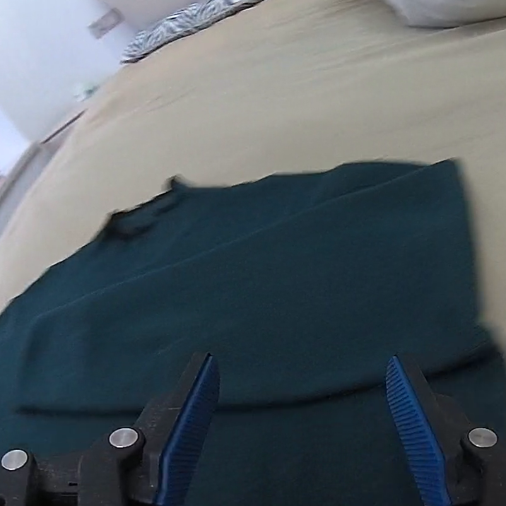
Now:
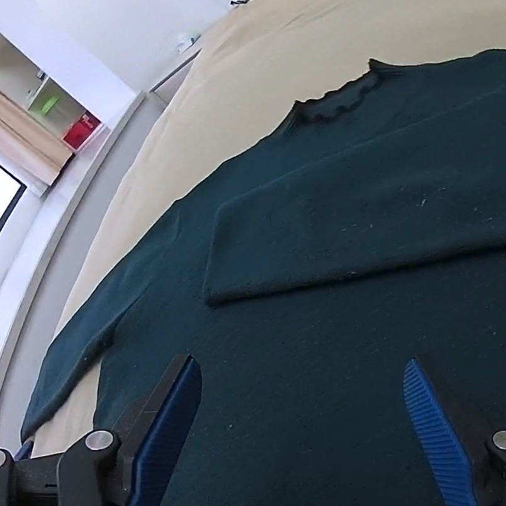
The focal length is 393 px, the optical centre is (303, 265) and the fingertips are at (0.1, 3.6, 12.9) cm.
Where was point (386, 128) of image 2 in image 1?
[163, 257]
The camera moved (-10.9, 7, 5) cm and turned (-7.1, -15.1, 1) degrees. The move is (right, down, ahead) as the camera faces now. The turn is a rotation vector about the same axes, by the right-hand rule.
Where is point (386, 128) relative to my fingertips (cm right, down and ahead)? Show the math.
Match in image 1: (163, 257)
Lens distortion: too large to triangulate
Depth by eye ≈ 33.2 cm
Right of the camera ≈ 7.5 cm
Down from the camera ≈ -12.3 cm
Offset = (right, down, depth) − fingertips = (7.5, -12.3, 33.2) − (0.1, 3.6, 12.9) = (7.4, -15.9, 20.3) cm
Between the fingers? no
